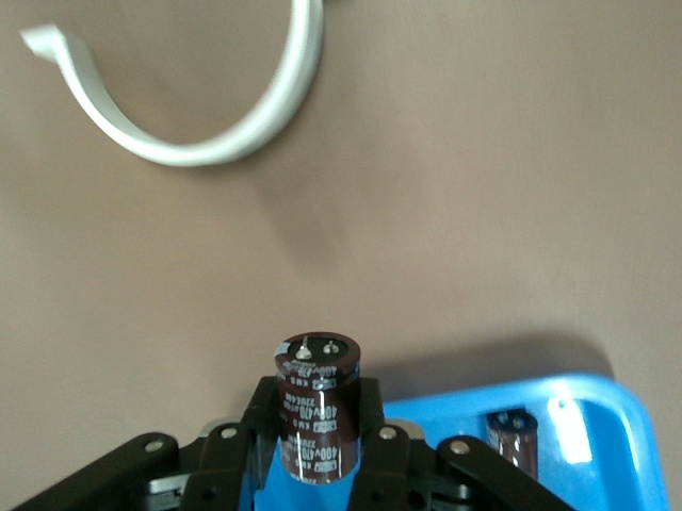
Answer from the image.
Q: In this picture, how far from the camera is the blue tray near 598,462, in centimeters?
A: 25.7 cm
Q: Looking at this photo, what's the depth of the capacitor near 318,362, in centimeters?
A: 13.6 cm
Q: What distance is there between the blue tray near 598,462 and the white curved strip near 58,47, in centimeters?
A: 41.6 cm
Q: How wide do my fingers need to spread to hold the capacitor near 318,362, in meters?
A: 0.027 m
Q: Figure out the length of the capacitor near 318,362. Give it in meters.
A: 0.052 m
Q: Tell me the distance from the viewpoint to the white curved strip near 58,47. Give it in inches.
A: 9.6 in
